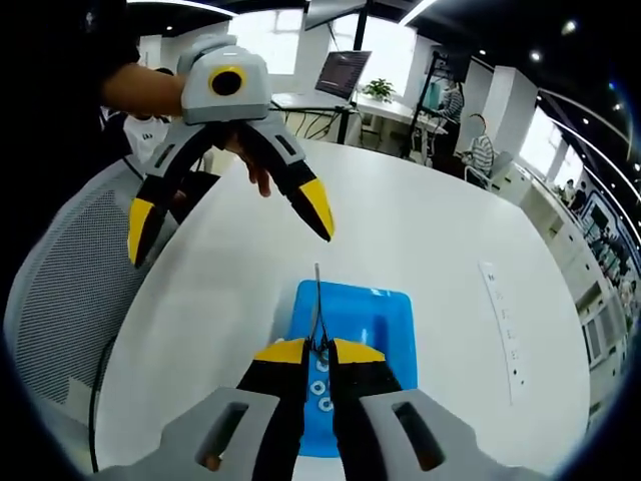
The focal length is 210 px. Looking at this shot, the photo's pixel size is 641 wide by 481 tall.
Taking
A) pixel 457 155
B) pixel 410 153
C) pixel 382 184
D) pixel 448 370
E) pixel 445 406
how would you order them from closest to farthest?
1. pixel 445 406
2. pixel 448 370
3. pixel 382 184
4. pixel 457 155
5. pixel 410 153

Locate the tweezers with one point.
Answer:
(318, 301)

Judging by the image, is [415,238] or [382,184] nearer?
[415,238]

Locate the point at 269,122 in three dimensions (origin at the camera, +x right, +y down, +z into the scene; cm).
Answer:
(-4.7, -11.1, 16.5)

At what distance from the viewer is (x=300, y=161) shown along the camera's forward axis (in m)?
0.166

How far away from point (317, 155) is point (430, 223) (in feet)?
1.154

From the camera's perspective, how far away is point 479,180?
1542mm

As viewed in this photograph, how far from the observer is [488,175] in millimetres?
1496

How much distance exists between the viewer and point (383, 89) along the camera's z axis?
88.49 inches

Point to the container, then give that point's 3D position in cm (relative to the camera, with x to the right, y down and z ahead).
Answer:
[372,321], at (6.1, 9.3, 24.2)

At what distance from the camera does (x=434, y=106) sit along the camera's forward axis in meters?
1.252

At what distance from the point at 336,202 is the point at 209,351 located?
332mm

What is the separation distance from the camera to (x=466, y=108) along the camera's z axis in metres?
1.345

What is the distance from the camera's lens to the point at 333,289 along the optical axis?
8.38 inches

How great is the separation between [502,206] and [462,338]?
68.9 cm

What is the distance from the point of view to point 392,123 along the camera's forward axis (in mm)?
2264

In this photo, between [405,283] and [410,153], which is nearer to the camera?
[405,283]

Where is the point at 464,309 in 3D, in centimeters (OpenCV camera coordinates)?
(22.7, 10.3, 27.1)

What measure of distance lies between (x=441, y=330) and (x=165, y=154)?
0.365 metres
